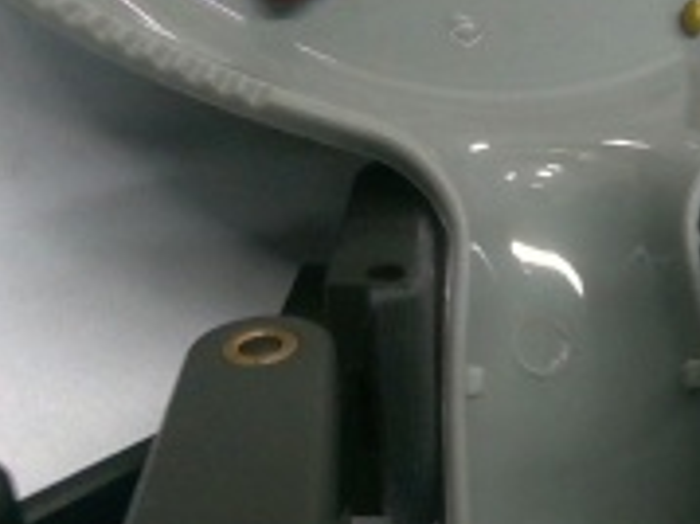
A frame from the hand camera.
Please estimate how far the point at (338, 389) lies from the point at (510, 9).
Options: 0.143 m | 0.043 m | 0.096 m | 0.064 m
0.064 m
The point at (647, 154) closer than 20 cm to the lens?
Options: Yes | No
Yes
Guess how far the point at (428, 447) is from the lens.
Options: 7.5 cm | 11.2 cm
7.5 cm
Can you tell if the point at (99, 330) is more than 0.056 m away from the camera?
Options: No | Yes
Yes
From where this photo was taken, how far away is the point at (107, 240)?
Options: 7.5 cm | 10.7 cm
10.7 cm
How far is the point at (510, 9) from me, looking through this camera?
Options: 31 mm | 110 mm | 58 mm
110 mm
